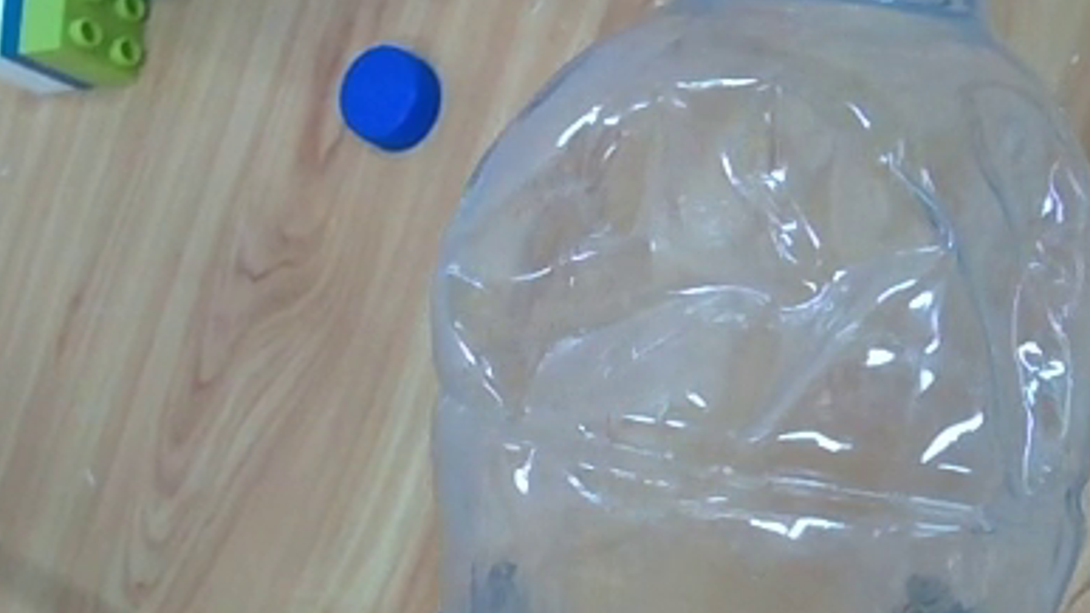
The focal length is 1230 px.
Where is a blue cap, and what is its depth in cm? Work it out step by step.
Pixel: (388, 80)
Opposite edges: (348, 69), (433, 125)
Span in the image = sqrt((433 - 348)**2 + (125 - 69)**2) = 102 px
Physical span ~ 3.1 cm
Depth = focal length * physical span / span in the image = 1230 * 3.1 / 102 = 37.4 cm
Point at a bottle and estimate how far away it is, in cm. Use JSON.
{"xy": [772, 275], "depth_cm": 8.7}
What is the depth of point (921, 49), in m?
0.09
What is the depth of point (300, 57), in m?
0.40
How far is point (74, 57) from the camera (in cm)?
40.8
